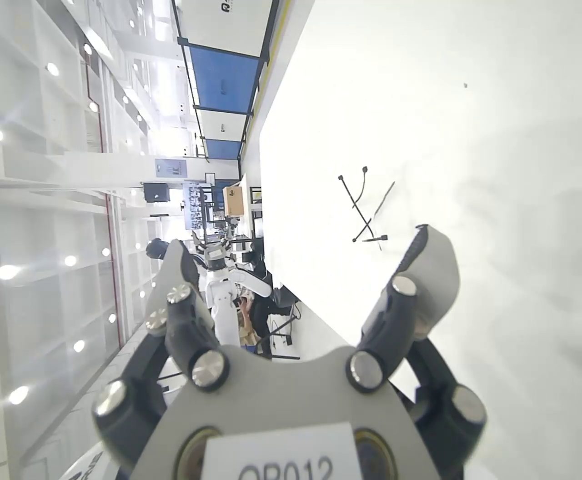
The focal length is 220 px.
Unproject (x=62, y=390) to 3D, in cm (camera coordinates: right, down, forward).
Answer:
(-427.8, 298.1, 365.3)

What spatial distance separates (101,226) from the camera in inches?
199.49

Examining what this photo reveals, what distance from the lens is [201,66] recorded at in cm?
280.0

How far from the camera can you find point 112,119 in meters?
4.890

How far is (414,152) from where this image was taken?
0.197 m

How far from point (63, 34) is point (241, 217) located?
18.257 ft

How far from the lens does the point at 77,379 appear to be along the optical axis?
4.028m

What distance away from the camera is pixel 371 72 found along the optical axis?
0.788 ft

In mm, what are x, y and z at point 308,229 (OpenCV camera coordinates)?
(32, 2, 458)

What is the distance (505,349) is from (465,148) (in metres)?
0.145

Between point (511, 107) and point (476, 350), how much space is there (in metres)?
0.172

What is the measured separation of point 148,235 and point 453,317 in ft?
23.184

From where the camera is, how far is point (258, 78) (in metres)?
3.114

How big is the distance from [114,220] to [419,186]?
6.966 m

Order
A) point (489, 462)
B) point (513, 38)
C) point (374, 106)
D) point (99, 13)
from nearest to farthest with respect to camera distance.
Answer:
point (513, 38)
point (489, 462)
point (374, 106)
point (99, 13)

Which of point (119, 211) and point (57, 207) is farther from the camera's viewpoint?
point (119, 211)

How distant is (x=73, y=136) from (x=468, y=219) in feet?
21.966

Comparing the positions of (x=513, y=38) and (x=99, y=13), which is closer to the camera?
(x=513, y=38)

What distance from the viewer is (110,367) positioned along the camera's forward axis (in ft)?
15.892

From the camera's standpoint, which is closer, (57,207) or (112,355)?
(57,207)

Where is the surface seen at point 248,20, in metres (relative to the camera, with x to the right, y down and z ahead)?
(-0.509, -2.333, 2.277)

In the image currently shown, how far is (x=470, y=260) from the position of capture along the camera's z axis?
6.20 inches

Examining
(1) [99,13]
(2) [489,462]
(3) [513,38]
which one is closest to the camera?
(3) [513,38]
